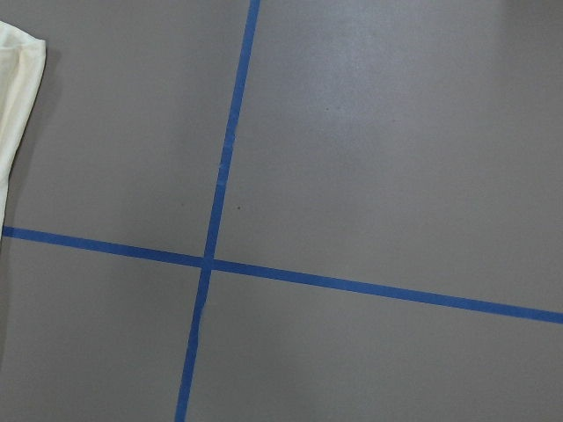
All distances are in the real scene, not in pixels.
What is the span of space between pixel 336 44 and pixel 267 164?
0.459ft

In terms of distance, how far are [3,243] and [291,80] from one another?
320 mm

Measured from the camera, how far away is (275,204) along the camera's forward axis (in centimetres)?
39.3

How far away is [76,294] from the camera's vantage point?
38.5 cm

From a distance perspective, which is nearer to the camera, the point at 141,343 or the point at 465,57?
the point at 141,343

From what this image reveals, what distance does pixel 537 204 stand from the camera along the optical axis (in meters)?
0.394

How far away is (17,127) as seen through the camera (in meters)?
0.396

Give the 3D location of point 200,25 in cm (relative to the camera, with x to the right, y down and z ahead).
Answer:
(-8.3, -18.4, 40.7)

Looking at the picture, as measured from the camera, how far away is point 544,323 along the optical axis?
385mm

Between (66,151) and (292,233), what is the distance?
23.4 centimetres

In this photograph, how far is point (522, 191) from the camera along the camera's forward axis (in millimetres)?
395

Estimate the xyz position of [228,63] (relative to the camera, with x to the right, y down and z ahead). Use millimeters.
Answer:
(-54, -145, 404)

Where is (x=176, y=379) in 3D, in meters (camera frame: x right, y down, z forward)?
(-0.099, 0.158, 0.378)

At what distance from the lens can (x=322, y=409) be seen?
0.377 metres

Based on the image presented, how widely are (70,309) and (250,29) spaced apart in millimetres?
322

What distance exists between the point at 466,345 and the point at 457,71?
0.266 meters

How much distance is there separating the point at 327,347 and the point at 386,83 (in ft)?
0.861

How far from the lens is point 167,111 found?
40.0cm

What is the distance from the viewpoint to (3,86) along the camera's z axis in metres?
0.401
